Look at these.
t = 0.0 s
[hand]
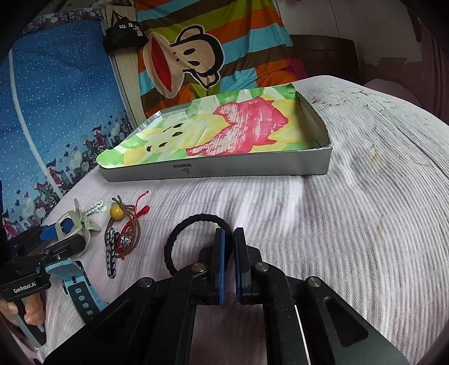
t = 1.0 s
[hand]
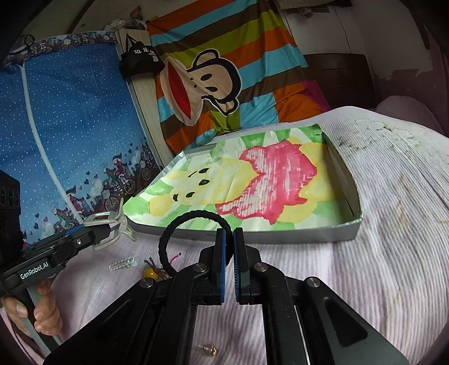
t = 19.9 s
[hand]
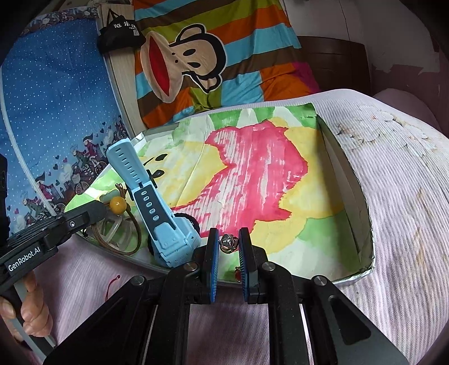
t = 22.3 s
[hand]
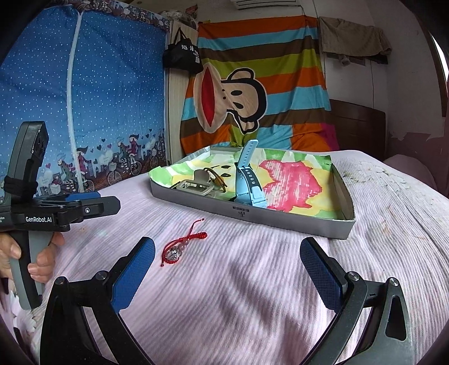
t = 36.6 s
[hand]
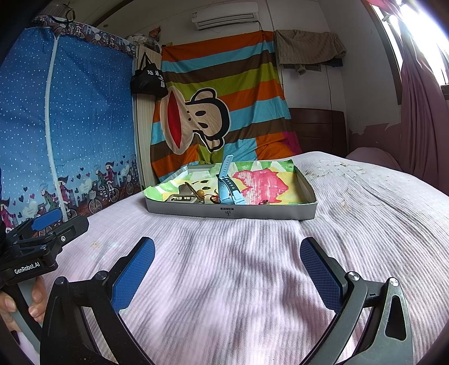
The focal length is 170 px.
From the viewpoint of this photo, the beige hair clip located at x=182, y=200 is 346 mm away.
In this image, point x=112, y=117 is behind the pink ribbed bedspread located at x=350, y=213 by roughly 660 mm.
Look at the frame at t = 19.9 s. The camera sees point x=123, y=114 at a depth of 1020 mm.
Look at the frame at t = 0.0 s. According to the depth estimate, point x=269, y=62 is 1014 mm from the camera.
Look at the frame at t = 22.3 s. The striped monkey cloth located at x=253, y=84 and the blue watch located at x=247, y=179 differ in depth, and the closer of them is the blue watch.
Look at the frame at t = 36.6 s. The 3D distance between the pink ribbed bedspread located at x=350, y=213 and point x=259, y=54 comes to 1881 mm.
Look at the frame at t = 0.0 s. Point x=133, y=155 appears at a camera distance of 298 mm.
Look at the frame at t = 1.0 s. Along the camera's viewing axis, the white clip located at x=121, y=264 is 210 mm out.
